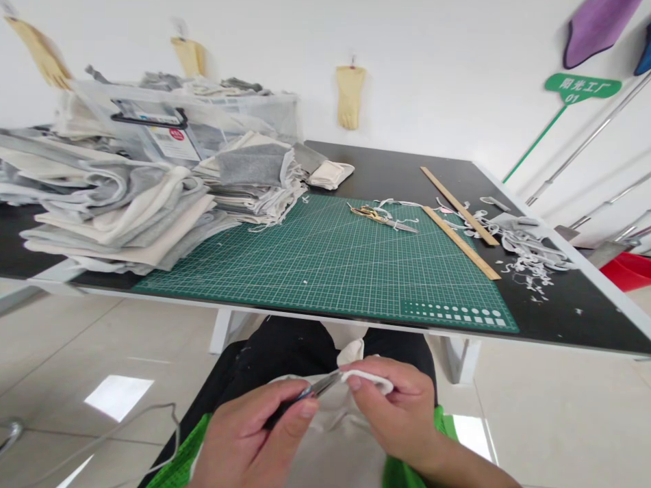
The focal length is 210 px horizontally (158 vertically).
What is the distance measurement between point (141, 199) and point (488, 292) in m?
0.637

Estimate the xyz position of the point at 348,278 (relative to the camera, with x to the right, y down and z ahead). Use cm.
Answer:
(4.5, 8.4, 38.6)

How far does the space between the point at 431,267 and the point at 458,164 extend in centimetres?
100.5

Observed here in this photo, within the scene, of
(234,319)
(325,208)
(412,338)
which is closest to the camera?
(412,338)

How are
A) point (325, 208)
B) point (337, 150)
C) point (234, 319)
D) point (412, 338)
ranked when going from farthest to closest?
point (337, 150), point (234, 319), point (325, 208), point (412, 338)

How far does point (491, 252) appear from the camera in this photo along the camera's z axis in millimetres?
452

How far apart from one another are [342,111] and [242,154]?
91.4 cm

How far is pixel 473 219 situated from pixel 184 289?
0.706 meters

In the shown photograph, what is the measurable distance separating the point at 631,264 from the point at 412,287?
2264 mm

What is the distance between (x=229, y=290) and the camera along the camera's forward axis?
0.380m

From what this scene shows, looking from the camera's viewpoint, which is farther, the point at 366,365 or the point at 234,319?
the point at 234,319

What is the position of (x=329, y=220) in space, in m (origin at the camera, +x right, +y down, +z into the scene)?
(0.015, -0.080, 0.547)

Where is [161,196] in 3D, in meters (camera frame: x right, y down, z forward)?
(-0.272, -0.108, 0.412)

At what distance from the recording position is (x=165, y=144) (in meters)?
0.654

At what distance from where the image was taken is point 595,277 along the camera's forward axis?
381 mm

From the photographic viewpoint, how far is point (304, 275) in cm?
39.9

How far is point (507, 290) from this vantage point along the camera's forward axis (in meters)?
0.355

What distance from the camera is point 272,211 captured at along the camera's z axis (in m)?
0.555

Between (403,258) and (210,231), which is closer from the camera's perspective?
(403,258)

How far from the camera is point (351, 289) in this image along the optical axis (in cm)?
36.7

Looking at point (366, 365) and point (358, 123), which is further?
point (358, 123)

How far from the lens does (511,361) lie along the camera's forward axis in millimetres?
766

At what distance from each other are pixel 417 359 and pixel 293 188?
0.655m
